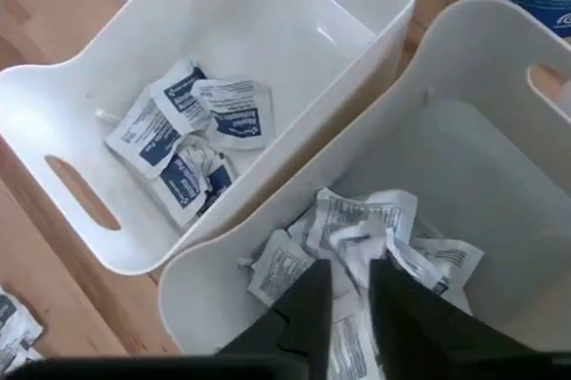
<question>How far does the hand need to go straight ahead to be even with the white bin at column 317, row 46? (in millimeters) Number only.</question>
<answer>168</answer>
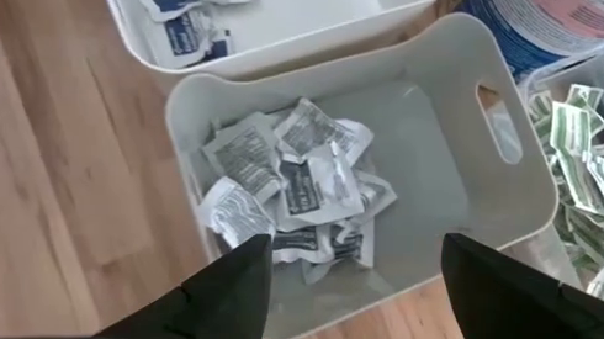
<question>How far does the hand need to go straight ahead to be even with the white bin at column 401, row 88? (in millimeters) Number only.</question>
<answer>214</answer>
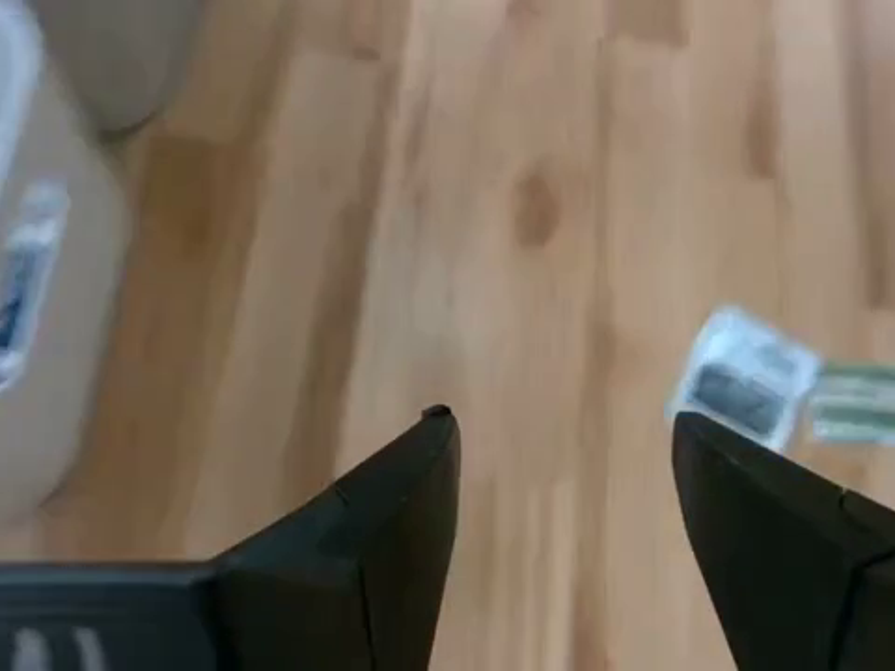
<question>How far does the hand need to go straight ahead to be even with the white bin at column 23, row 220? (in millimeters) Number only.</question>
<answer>49</answer>
